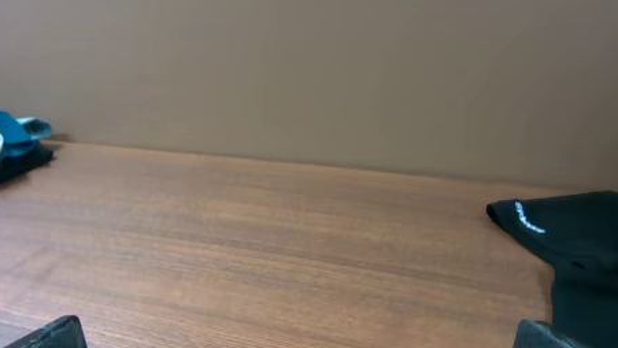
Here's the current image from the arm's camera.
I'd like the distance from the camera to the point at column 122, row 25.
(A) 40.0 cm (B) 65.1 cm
B
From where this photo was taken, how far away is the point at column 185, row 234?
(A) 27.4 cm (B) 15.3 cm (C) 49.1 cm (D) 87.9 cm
C
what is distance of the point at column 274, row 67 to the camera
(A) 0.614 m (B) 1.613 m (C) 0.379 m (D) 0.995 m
A
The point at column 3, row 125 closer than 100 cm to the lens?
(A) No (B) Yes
B
